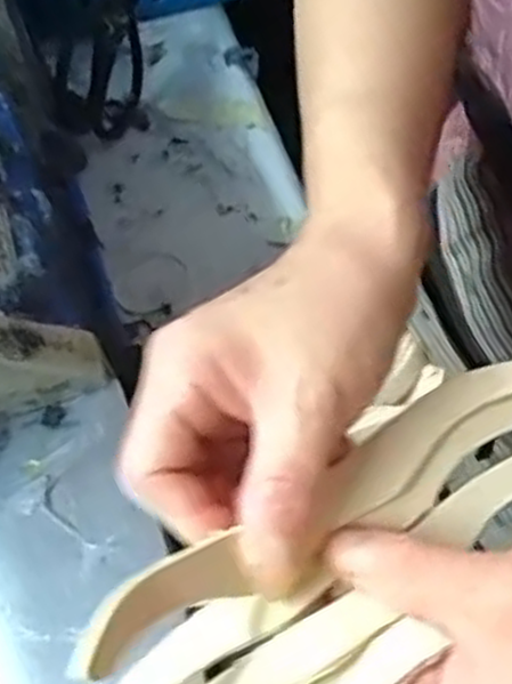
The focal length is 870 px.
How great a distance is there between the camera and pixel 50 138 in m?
0.432

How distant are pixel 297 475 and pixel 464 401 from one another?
0.075m

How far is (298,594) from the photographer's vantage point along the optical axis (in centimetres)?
24.5

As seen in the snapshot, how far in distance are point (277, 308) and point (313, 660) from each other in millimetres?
94

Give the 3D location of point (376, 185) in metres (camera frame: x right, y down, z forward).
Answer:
(0.038, -0.050, 0.279)

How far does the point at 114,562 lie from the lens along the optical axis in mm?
310

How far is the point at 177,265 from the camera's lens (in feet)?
1.847

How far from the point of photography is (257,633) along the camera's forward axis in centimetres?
24.0

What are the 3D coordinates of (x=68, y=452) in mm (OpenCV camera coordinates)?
(-72, 42, 327)

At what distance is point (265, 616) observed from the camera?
243 millimetres

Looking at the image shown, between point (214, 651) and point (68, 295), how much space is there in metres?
0.375

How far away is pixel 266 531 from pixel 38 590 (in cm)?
10.9

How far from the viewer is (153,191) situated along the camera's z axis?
58.3 cm

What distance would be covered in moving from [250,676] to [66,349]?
5.66 inches

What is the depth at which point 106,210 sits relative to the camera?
0.573 m

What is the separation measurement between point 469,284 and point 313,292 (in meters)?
0.168

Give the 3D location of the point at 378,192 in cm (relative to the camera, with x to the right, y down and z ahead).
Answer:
(3.8, -4.8, 27.8)

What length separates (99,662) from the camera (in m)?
0.196
